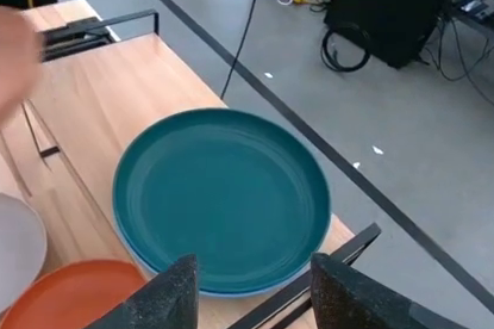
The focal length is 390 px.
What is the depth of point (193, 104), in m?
0.475
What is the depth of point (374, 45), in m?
2.409
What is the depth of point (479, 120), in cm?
217.5
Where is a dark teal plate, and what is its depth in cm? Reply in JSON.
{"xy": [223, 198], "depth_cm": 35.8}
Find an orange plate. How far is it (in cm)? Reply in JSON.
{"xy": [73, 296], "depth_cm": 45.1}
